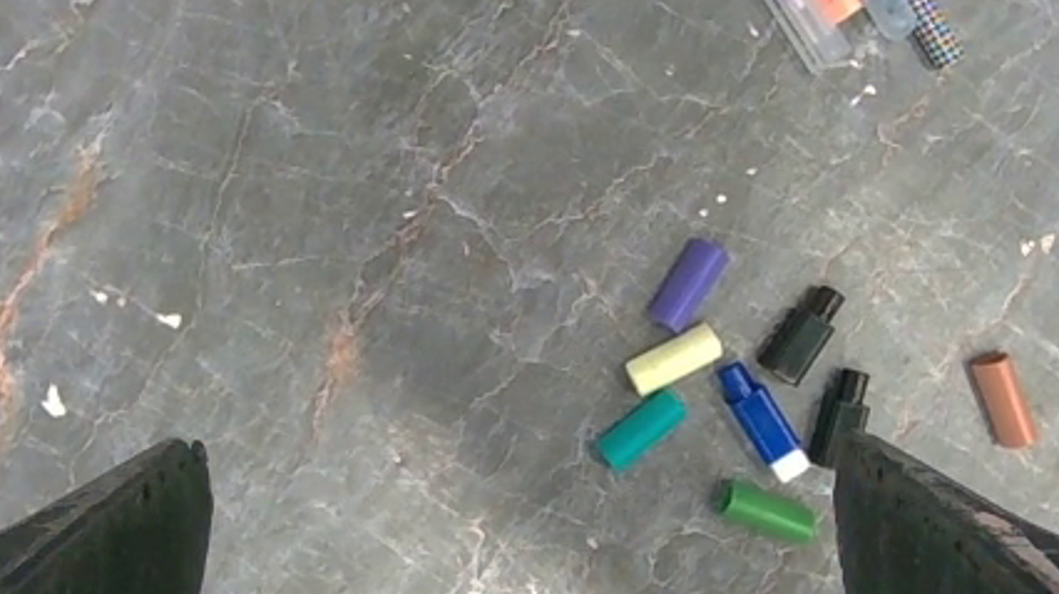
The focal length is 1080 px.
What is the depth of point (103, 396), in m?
0.353
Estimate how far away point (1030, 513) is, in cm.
36.3
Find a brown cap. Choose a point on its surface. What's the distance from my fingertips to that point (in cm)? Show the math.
Where the fingertips would meet: at (517, 458), depth ≈ 14.9 cm
Brown cap: at (993, 371), depth ≈ 35.0 cm
Forward = object depth - fingertip depth = 35.0 - 14.9 = 20.1 cm
Right of the fingertips ≈ 15.3 cm
Down from the fingertips ≈ -0.3 cm
Distance = sqrt(forward^2 + right^2 + down^2) = sqrt(20.1^2 + 15.3^2 + (-0.3)^2) = 25.3 cm
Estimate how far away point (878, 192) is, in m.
0.355
